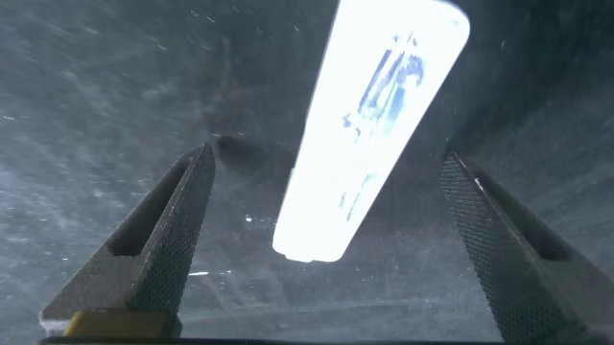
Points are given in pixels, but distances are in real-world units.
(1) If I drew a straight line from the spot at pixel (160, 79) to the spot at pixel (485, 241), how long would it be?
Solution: About 0.118 meters
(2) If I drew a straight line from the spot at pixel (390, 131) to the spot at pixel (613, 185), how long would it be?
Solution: About 0.104 meters
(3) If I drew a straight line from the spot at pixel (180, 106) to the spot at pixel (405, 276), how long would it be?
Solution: About 0.155 meters
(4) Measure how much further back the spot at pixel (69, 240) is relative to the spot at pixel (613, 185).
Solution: About 0.057 meters
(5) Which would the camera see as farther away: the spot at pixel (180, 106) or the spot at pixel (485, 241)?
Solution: The spot at pixel (180, 106)
